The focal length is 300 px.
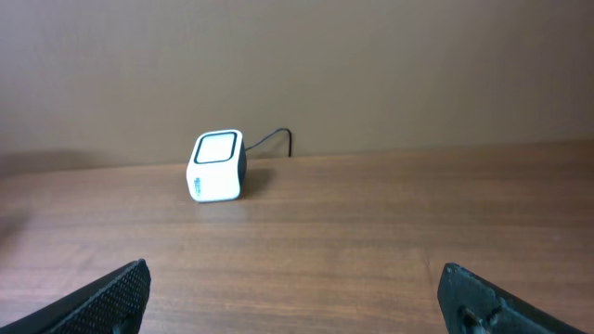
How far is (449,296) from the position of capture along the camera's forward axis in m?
0.088

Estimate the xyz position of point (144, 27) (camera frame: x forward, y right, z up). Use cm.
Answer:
(56.7, -28.4, 26.3)

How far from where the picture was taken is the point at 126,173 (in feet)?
2.258

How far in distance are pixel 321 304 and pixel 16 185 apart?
81.6 centimetres

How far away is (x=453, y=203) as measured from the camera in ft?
1.380

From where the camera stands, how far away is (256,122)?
624 millimetres

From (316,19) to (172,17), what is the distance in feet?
0.875

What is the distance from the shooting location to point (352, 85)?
0.559m

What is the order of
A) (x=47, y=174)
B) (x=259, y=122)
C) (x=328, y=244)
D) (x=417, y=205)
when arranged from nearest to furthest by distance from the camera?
(x=328, y=244) < (x=417, y=205) < (x=259, y=122) < (x=47, y=174)

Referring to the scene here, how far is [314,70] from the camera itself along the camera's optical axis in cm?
55.6

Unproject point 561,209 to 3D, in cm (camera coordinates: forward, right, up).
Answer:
(38.1, 34.1, -5.5)

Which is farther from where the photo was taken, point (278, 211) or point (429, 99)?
point (429, 99)

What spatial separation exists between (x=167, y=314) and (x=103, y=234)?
0.234 meters

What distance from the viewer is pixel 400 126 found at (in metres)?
0.581

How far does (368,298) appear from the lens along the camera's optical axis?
30.1cm

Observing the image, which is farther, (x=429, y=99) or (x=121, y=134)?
(x=121, y=134)

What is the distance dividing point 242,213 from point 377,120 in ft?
1.024

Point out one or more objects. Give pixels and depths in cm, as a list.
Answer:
- scanner (218, 166): 49.7 cm
